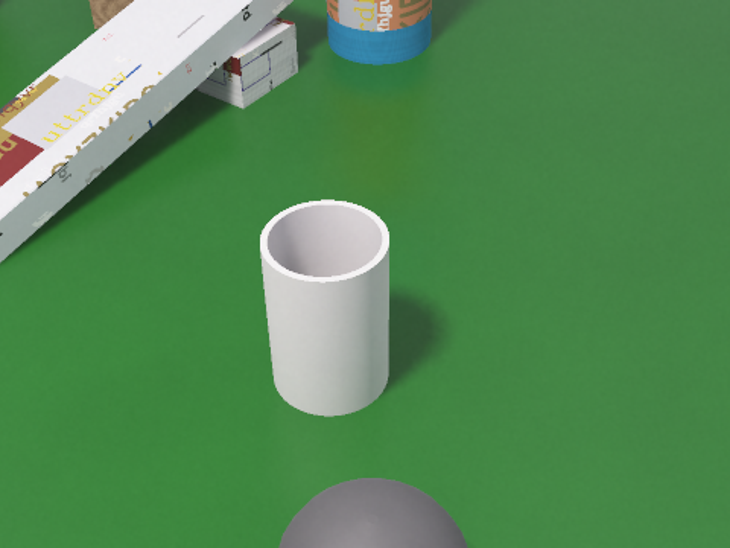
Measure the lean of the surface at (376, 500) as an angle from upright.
75°.
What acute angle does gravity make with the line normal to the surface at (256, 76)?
90°.
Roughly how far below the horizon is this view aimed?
41°.
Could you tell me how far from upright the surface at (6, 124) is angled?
80°.
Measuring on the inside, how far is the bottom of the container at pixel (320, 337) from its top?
4 centimeters.
